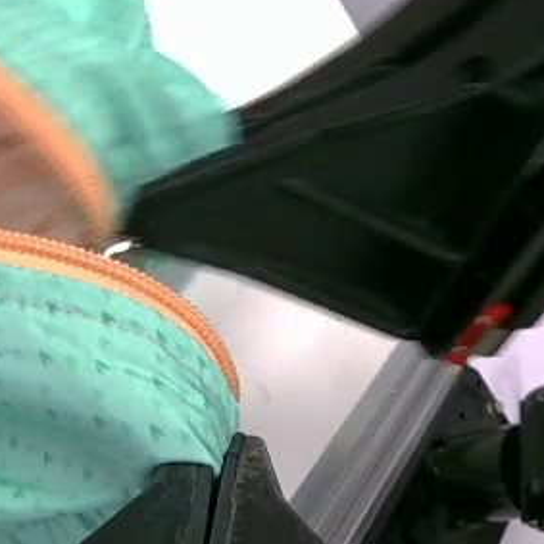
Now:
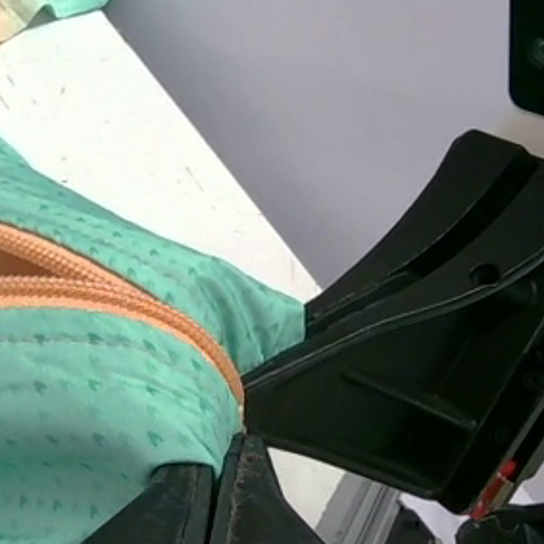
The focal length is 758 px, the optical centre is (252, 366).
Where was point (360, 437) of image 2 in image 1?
moved
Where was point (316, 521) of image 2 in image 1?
[377, 373]
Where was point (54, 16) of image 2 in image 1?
out of view
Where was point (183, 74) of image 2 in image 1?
out of view
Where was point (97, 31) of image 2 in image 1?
out of view
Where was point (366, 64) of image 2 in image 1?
out of view
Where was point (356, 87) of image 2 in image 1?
out of view
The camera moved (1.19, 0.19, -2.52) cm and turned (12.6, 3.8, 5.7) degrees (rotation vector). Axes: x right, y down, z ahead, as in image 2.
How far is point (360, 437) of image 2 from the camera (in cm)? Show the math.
Match in image 1: it moved, so can't triangulate
Depth ≈ 20.5 cm
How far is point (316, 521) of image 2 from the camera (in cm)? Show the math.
Match in image 1: (377, 373)
Lens distortion: small
Corrected for the turn = (377, 373) rotated by (-12.6, -3.8, -5.7) degrees = (337, 531)
Parallax in x = 337 - 316 = 21 px
Pixels from centre = 337 - 252 = 85 px
Depth = (focal length × move right - pixels from centre × move ahead) / parallax = (758 × 1.19 - 85 × (-2.52)) / 21 = (902.02 - (-214.2)) / 21 = 1116.22 / 21 = 53.2 cm
